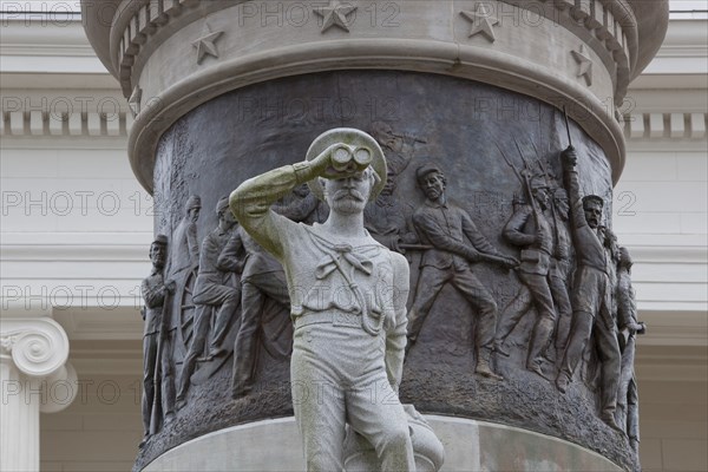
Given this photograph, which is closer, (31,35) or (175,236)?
(175,236)

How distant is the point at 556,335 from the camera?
34.4ft

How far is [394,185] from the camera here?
10.4 metres

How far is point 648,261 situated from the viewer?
24438 millimetres

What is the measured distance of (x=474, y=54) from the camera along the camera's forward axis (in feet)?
34.6

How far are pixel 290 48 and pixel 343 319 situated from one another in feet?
5.34

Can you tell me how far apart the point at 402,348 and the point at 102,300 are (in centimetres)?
1482

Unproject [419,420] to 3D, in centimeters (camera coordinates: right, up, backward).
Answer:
(22, -63, -944)

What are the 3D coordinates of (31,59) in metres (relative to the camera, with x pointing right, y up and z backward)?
(-2.81, 1.53, -24.03)

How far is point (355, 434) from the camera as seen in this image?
921 cm

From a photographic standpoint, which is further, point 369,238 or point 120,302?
point 120,302

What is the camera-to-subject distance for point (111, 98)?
2456 cm

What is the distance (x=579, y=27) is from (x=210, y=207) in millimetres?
1666

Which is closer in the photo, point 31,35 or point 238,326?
point 238,326

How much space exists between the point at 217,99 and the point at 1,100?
1364 centimetres

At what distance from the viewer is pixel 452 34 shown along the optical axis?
34.8 ft

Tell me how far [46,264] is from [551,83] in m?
14.0

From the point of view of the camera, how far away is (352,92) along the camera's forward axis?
1051 cm

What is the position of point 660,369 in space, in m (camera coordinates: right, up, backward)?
(2.96, -1.30, -26.75)

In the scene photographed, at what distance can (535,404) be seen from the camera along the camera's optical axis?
10.2m

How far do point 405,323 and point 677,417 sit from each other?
1836cm
